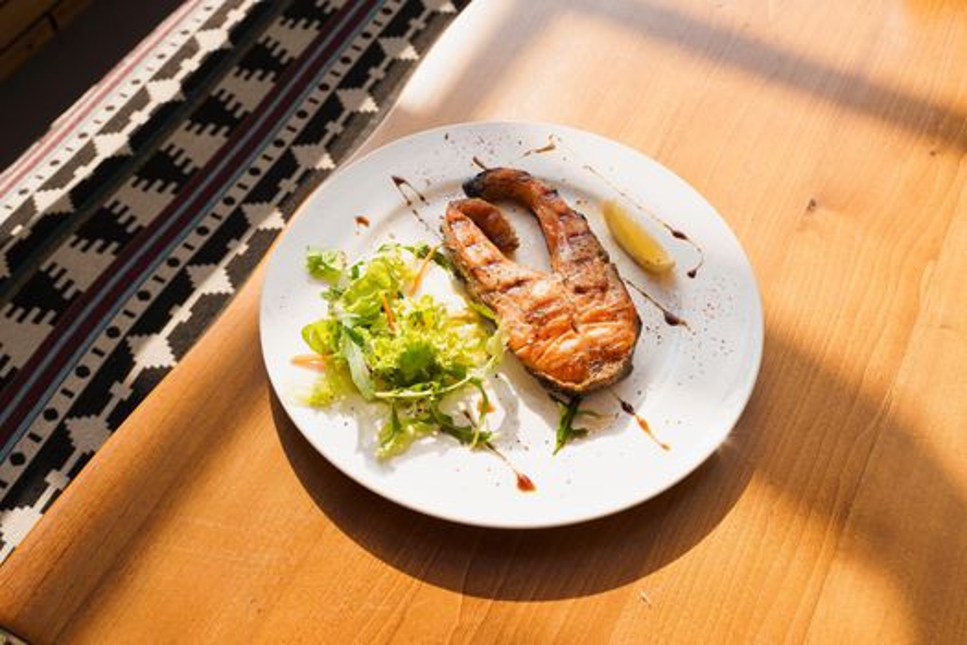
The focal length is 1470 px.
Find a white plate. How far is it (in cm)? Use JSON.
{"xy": [525, 417], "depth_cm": 77.1}
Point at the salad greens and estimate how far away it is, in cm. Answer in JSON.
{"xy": [400, 345], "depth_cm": 76.5}
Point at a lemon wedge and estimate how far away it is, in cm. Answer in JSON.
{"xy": [636, 238], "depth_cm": 83.0}
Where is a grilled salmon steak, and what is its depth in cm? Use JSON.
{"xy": [538, 303], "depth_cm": 79.6}
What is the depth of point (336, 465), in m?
0.737
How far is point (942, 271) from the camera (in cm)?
84.3
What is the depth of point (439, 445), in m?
0.756
